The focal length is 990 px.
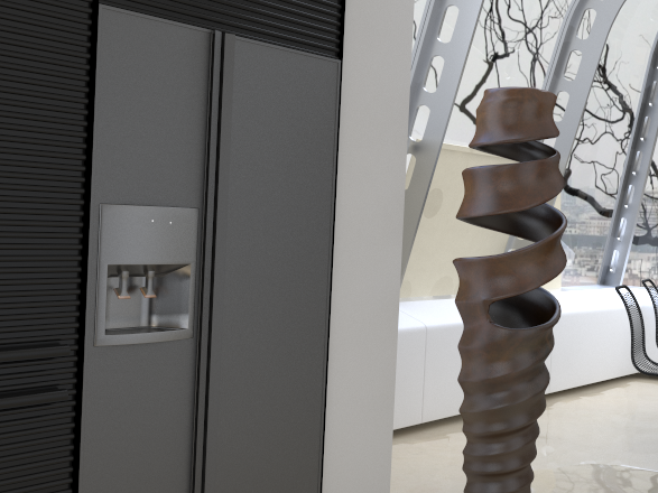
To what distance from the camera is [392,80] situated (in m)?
3.81

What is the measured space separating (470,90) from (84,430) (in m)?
4.05

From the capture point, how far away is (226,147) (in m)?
3.16

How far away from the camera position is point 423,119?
19.7 feet

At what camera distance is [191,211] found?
3.07m

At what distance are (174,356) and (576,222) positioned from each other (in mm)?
5535

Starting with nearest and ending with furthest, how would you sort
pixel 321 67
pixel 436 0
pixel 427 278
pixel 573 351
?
pixel 321 67
pixel 436 0
pixel 427 278
pixel 573 351

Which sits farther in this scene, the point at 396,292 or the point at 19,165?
the point at 396,292

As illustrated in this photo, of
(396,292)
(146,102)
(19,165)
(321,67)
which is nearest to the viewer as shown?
(19,165)

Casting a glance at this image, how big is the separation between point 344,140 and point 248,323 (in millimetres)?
785

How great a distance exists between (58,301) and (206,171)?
63cm

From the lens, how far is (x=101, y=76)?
2.82 metres

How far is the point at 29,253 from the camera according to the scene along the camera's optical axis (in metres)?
2.70

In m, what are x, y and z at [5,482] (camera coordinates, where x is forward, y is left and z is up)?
(2.68, 0.84, -0.61)

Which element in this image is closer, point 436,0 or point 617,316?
point 436,0

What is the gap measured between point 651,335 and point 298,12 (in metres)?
5.63

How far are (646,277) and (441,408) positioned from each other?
3.48m

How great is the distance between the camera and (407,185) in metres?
6.00

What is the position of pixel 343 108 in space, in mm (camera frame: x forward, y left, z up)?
(3608, -54, 501)

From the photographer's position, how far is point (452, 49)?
18.5 feet

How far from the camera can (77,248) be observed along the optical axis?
9.19ft

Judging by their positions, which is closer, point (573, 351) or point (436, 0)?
point (436, 0)

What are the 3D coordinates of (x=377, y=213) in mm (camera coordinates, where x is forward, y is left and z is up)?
(3788, -185, 126)
